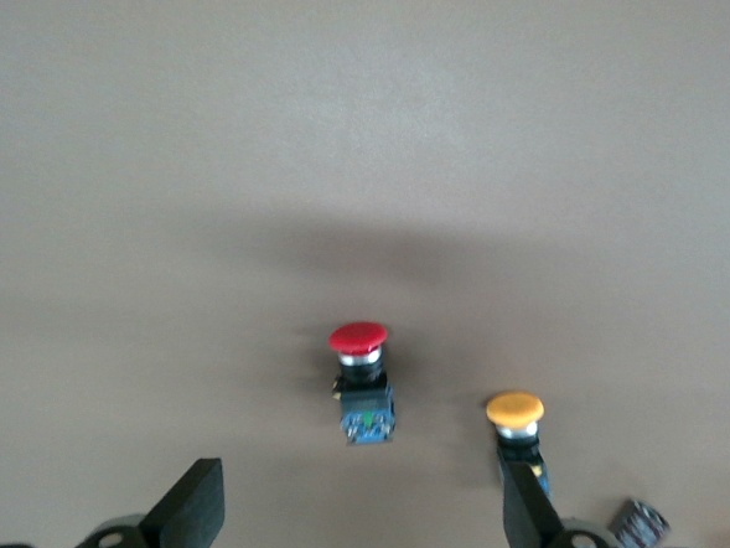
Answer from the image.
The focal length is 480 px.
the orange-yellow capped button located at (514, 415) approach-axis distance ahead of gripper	15.5 cm
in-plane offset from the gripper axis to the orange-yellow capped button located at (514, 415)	right 9.0 cm, then down 3.7 cm
